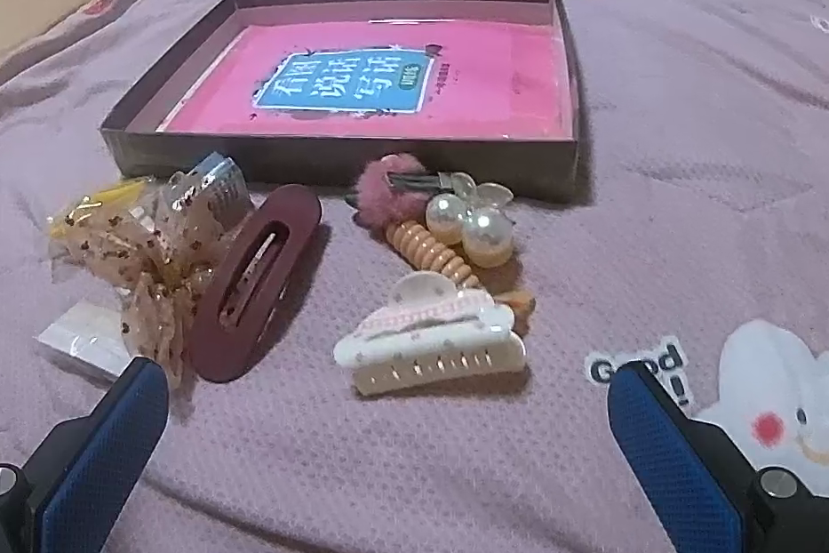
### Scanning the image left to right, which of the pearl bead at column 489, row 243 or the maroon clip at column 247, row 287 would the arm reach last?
the pearl bead

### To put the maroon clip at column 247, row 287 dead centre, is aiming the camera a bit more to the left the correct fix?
yes

